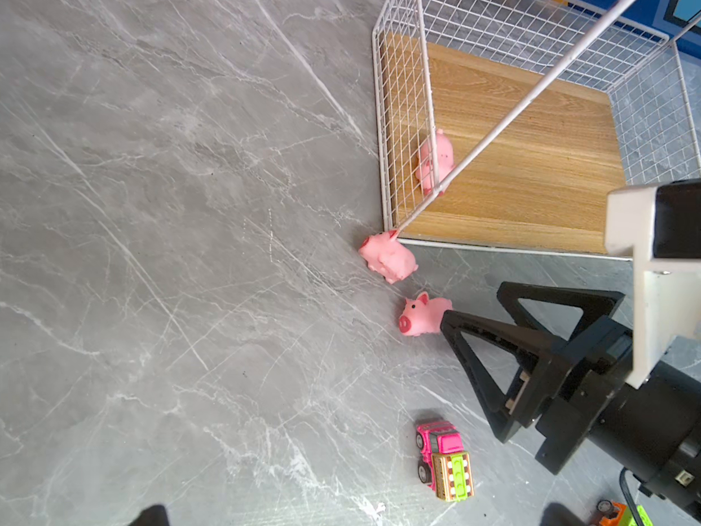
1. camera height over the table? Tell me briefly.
The camera is at 28.4 cm.
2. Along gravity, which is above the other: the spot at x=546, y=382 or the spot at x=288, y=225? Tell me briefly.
The spot at x=546, y=382 is higher.
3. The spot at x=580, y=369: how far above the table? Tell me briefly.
It's 13.2 cm up.
